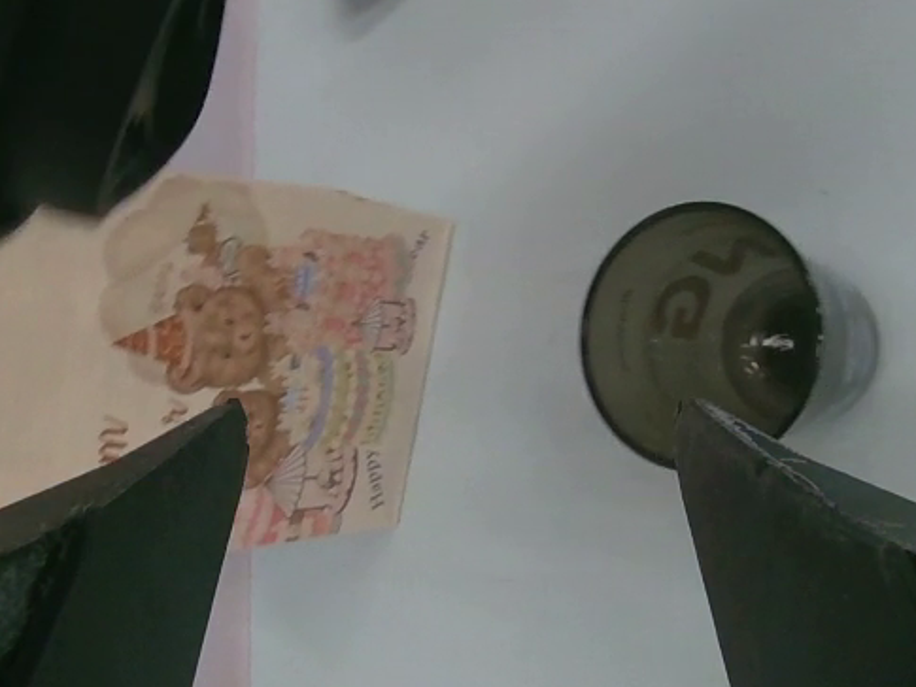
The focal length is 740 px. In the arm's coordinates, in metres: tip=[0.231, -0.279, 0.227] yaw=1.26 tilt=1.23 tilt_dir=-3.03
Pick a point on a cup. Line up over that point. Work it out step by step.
Cup: pixel (707, 306)
Going straight down, the gripper lands at: (865, 432)
Offset right in the picture: about -0.047 m
Offset up in the picture: about 0.053 m
Picture right, in the arm's axes = (cos(yaw), sin(yaw)) = (cos(1.26), sin(1.26)) = (0.306, 0.952)
Picture up, in the arm's axes = (-sin(yaw), cos(yaw)) = (-0.952, 0.306)
Move = offset right * picture right + offset up * picture up = -0.047 * (0.306, 0.952) + 0.053 * (-0.952, 0.306) = (-0.065, -0.029) m
Goal = tip + move = (0.231, -0.279) + (-0.065, -0.029) = (0.166, -0.308) m
Distance to move = sqrt((-0.065)^2 + (-0.029)^2) = 0.071 m
Lined up already (within 0.02 m)? 0.071 >= 0.02, so no
